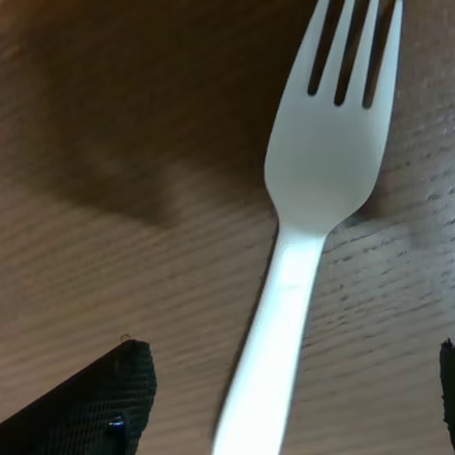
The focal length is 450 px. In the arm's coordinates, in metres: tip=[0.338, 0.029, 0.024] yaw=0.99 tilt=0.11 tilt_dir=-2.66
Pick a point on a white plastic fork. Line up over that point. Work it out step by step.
White plastic fork: at (326, 136)
Going straight down, the gripper lands at: (299, 278)
Gap right in the picture ~ 0.006 m
Gap up in the picture ~ 0.042 m
Picture right, in the arm's axes = (cos(yaw), sin(yaw)) = (cos(0.99), sin(0.99)) = (0.549, 0.836)
Picture up, in the arm's axes = (-sin(yaw), cos(yaw)) = (-0.836, 0.549)
Move = gap right * picture right + gap up * picture up = 0.006 * (0.549, 0.836) + 0.042 * (-0.836, 0.549) = (-0.032, 0.028) m
Goal = tip + move = (0.338, 0.029) + (-0.032, 0.028) = (0.306, 0.057) m
Length of the move = sqrt((-0.032)**2 + 0.028**2) = 0.043 m
Lined up to begin with (within 0.02 m)? 0.043 >= 0.02, so no
